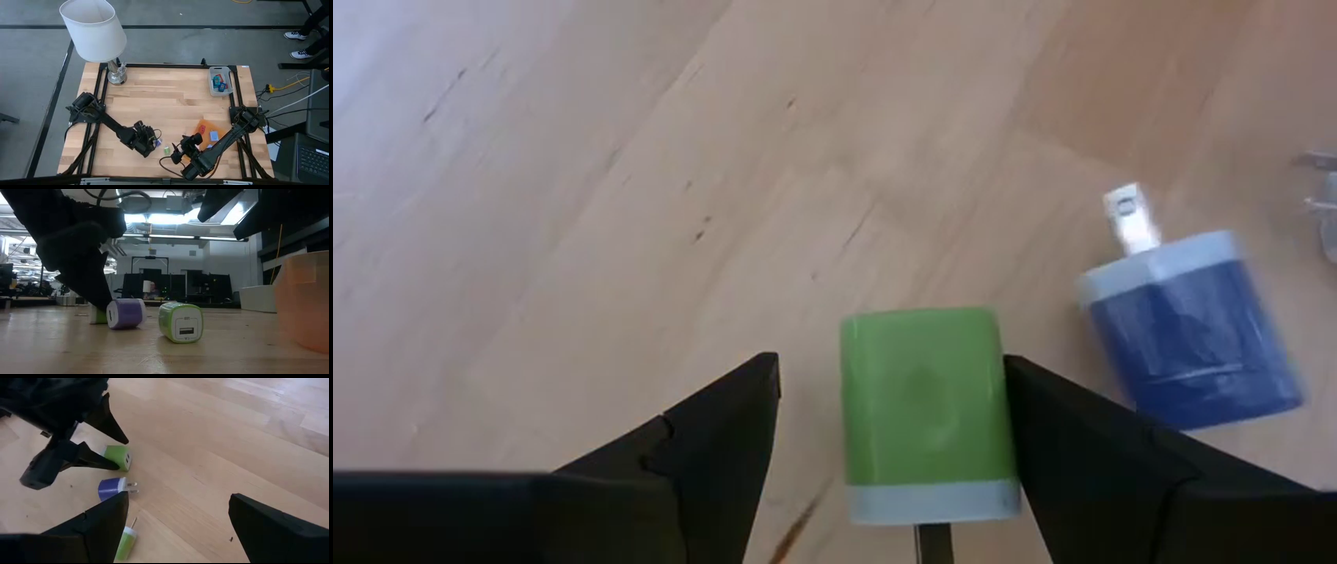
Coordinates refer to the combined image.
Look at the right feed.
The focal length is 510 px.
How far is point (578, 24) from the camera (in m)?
0.168
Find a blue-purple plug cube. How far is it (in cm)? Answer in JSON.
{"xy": [1188, 320], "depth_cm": 9.7}
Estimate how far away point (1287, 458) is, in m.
0.114
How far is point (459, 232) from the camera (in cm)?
14.9
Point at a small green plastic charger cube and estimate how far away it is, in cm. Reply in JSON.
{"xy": [927, 410], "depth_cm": 9.0}
